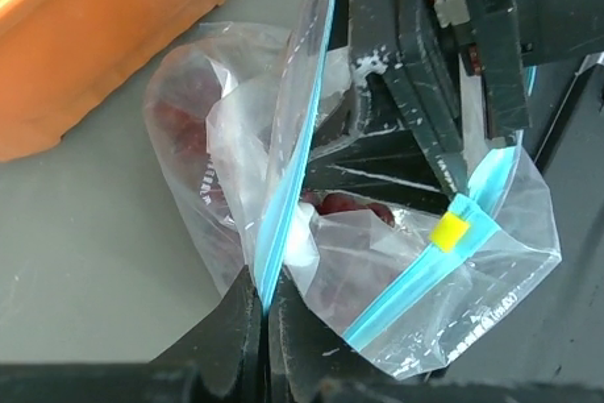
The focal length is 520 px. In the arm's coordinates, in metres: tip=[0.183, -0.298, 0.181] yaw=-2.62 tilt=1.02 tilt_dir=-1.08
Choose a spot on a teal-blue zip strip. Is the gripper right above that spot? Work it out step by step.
Teal-blue zip strip: at (271, 242)
Where the gripper would land: (265, 277)
Gap right in the image ≈ 0.000 m
Gap up in the image ≈ 0.008 m
Image right, in the arm's axes = (cos(yaw), sin(yaw)) = (cos(-2.62), sin(-2.62)) = (-0.867, -0.498)
Image up, in the arm's axes = (-sin(yaw), cos(yaw)) = (0.498, -0.867)
Move = gap right · image right + gap up · image up = 0.000 · (-0.867, -0.498) + 0.008 · (0.498, -0.867) = (0.004, -0.007) m
New position = tip + move = (0.183, -0.298) + (0.004, -0.007) = (0.187, -0.305) m
Length of the move = √(0.004² + (-0.007)²) = 0.008 m
Lined up (within 0.02 m)? 0.008 < 0.02, so yes
